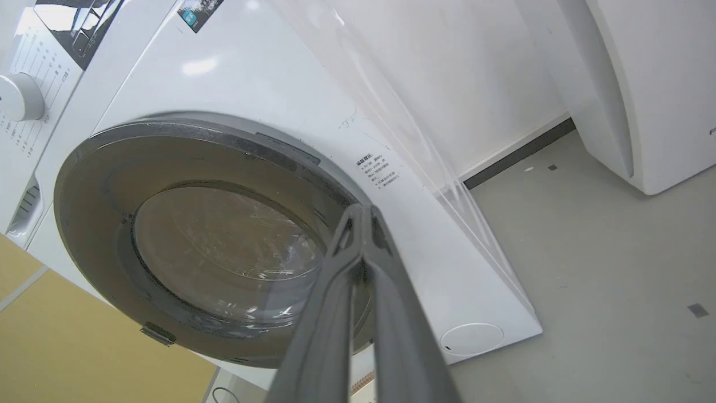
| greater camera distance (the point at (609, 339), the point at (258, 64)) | The point at (609, 339) |
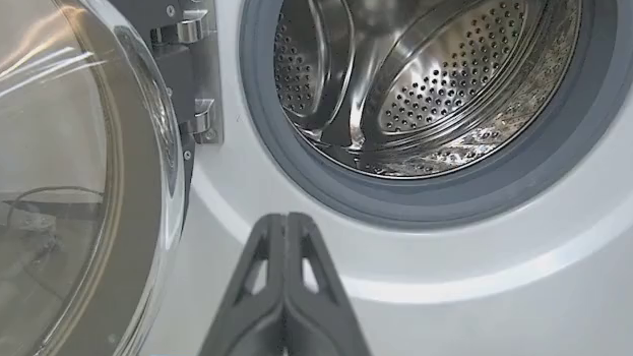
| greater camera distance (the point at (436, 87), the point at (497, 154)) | The point at (436, 87) |
